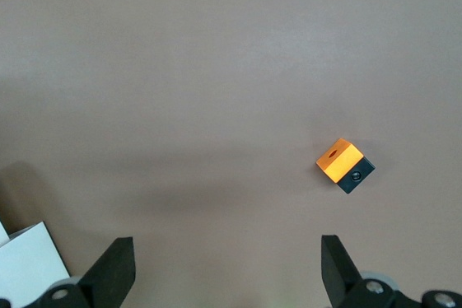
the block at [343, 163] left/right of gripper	right
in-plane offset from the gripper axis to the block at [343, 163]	right by 18.4 cm, then down by 5.6 cm
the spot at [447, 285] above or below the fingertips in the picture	below
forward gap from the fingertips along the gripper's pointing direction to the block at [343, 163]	40.6 cm
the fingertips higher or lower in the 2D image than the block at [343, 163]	lower
